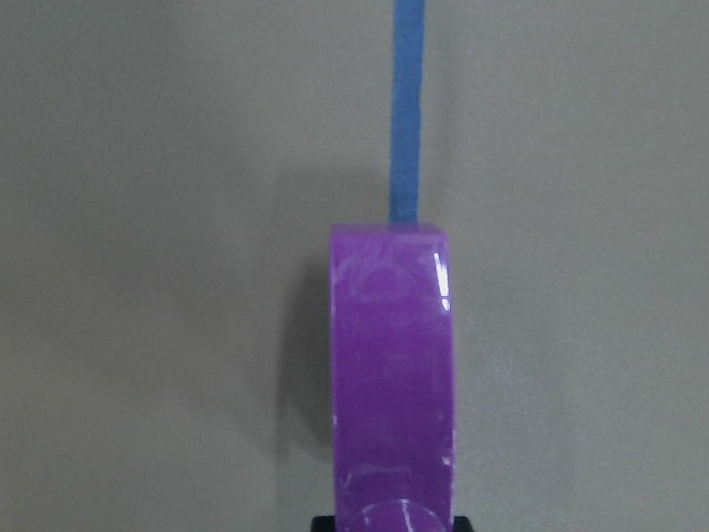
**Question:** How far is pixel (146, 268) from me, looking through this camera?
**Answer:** 16.9 centimetres

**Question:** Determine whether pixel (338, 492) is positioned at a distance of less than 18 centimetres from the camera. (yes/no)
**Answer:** Yes

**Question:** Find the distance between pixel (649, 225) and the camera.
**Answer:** 17.6 centimetres

